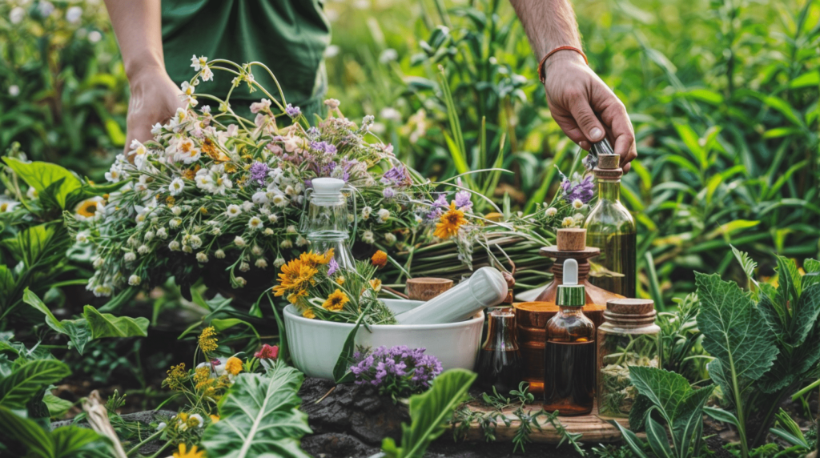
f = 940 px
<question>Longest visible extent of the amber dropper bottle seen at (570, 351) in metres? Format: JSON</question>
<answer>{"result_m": 0.132}</answer>
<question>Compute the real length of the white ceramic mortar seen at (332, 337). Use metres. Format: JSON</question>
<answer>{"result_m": 0.167}</answer>
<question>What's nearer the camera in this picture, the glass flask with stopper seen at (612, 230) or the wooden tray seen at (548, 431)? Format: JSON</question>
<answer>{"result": "wooden tray"}</answer>
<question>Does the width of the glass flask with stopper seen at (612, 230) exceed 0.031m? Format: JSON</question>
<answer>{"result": true}</answer>
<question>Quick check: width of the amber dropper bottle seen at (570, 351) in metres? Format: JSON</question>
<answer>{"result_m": 0.042}</answer>
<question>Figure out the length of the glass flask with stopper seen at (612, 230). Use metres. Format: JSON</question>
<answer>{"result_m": 0.150}</answer>
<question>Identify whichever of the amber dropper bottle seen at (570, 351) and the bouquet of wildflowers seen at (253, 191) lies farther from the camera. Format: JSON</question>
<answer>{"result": "bouquet of wildflowers"}</answer>
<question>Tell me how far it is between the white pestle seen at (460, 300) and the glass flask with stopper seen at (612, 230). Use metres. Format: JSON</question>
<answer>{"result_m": 0.189}</answer>
